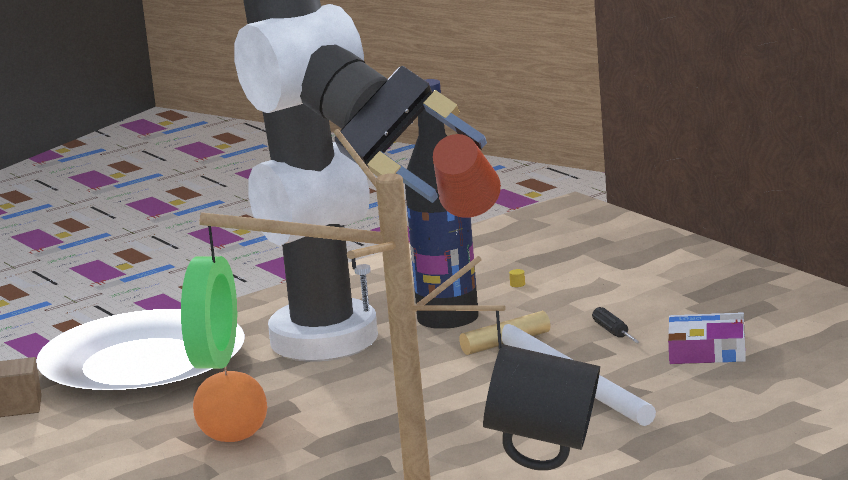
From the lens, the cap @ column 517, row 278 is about 306 centimeters away.
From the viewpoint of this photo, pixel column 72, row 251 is 577 centimeters away.
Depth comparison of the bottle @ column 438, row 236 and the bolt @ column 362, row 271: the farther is the bottle.
